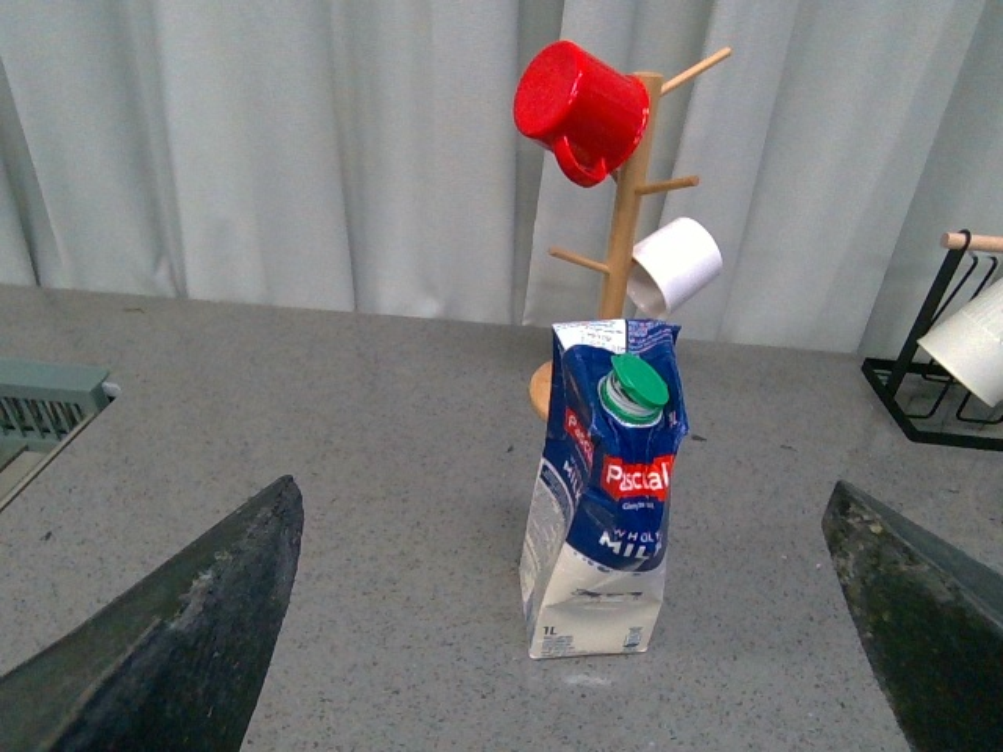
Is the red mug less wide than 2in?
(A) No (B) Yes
A
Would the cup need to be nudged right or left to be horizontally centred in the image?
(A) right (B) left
B
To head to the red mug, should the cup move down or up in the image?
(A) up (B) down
A
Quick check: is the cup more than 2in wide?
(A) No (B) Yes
B
